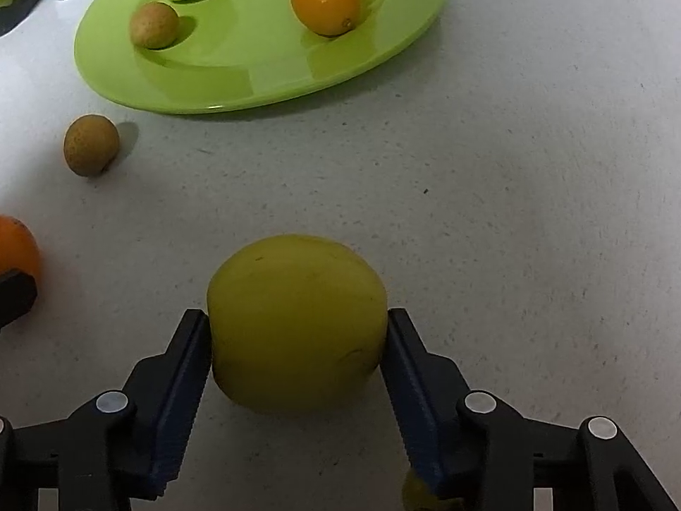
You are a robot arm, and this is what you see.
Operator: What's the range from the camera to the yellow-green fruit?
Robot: Roughly 96 mm
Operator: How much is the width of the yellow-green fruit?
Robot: Roughly 44 mm
